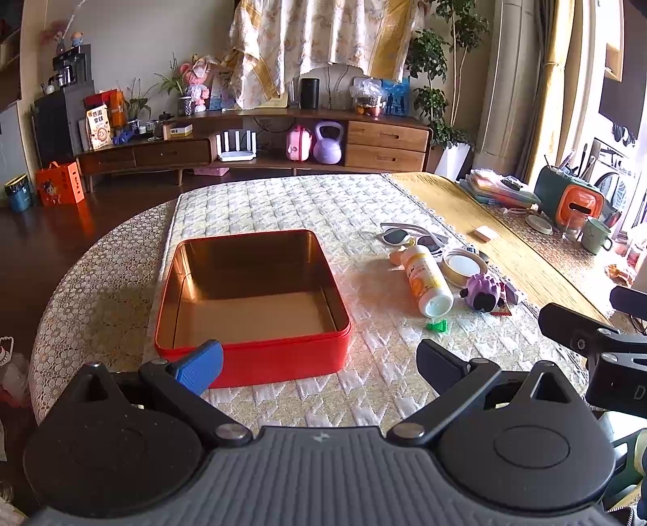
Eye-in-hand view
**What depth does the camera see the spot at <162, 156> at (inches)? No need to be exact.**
roughly 66 in

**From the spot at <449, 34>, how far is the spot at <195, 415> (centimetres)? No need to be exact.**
roughly 211 cm

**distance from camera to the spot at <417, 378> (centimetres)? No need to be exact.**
roughly 29 cm

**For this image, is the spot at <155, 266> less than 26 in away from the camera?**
yes

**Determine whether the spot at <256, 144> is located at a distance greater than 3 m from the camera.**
no

